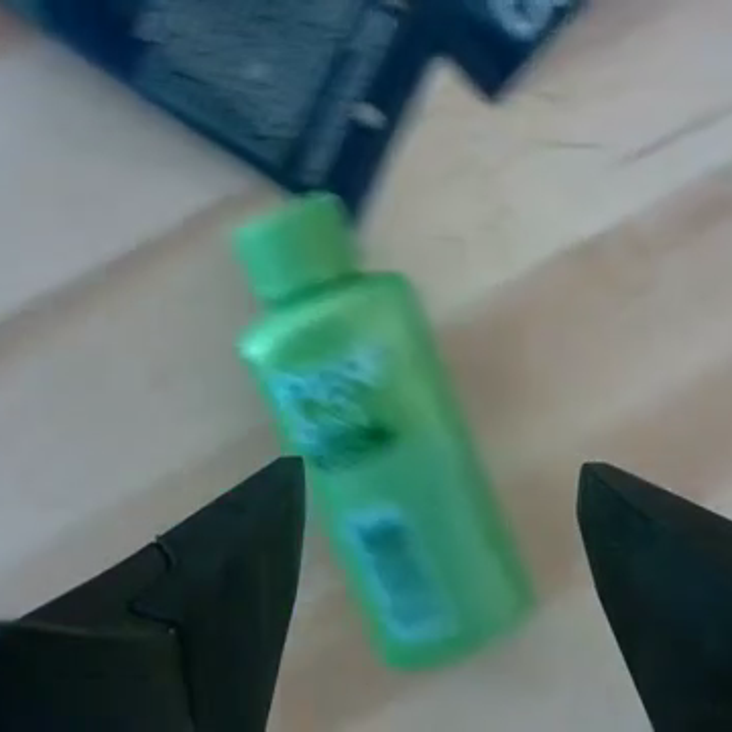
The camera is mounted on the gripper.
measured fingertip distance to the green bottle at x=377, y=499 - 2.2 cm
